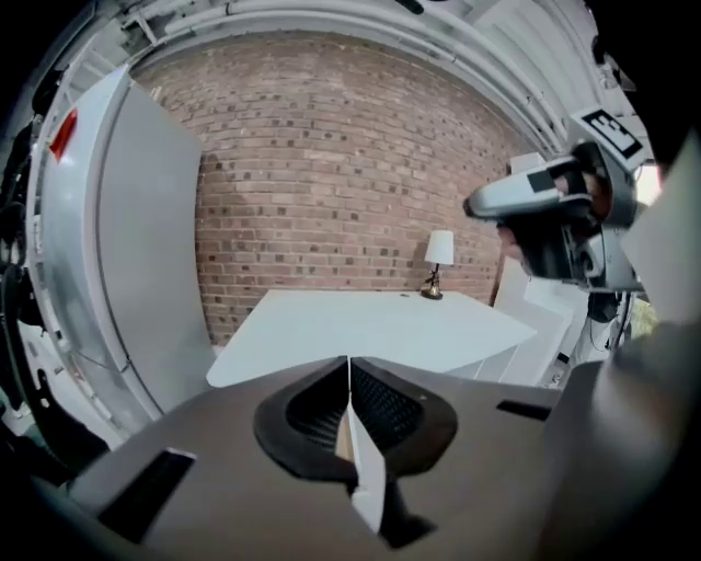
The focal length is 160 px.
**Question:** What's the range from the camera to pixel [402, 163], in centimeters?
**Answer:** 78.5

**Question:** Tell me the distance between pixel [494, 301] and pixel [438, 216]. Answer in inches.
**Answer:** 43.4

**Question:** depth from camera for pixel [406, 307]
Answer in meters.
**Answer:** 0.742

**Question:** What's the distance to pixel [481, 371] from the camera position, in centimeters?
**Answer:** 40.8

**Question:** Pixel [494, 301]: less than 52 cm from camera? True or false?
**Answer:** false

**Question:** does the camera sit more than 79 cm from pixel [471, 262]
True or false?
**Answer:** true

